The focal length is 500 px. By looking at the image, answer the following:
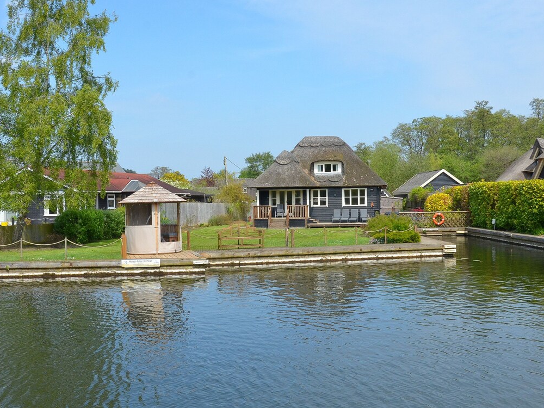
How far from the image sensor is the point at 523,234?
29778mm

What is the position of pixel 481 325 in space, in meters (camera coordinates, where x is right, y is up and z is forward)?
(5.02, -2.91, 11.75)

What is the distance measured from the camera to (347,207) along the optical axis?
3894 centimetres

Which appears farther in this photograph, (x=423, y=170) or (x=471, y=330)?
(x=423, y=170)

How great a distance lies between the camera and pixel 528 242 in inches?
1120

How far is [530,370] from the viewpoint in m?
8.95

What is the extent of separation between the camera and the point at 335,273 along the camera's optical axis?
19.6 metres

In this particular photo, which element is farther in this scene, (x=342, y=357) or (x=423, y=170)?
(x=423, y=170)

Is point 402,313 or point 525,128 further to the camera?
point 525,128

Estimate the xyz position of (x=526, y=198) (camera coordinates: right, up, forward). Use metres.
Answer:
(15.19, 0.31, 29.27)

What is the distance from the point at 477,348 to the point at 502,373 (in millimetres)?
1276

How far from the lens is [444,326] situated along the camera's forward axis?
11738mm

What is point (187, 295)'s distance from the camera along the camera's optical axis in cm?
1589

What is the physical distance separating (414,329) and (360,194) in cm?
2786

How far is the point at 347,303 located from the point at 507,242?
20467 mm

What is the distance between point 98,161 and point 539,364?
22252 mm

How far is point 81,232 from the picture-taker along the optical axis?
2658 centimetres

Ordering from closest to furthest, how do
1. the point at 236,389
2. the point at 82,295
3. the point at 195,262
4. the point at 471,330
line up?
the point at 236,389, the point at 471,330, the point at 82,295, the point at 195,262

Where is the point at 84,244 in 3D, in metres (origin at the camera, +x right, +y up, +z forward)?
(-10.00, -2.17, 26.84)

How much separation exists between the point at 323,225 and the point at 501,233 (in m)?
12.2

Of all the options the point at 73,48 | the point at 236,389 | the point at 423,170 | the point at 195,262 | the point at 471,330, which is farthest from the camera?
the point at 423,170

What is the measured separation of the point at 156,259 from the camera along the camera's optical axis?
19889 millimetres

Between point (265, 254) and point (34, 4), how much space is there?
16.6 m
